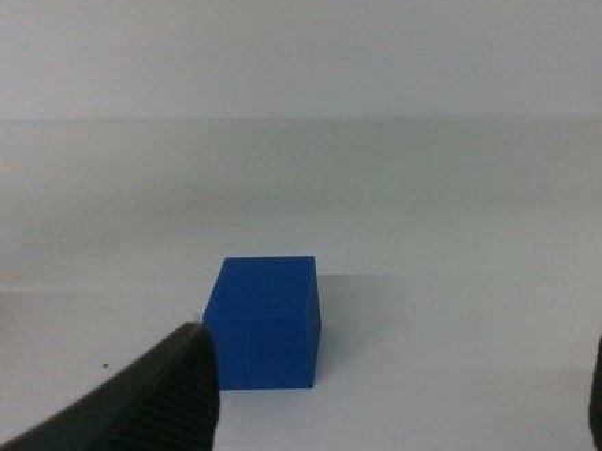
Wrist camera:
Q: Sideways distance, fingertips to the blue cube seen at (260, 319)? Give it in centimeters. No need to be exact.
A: left by 6
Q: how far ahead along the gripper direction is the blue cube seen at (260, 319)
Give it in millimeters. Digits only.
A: 152
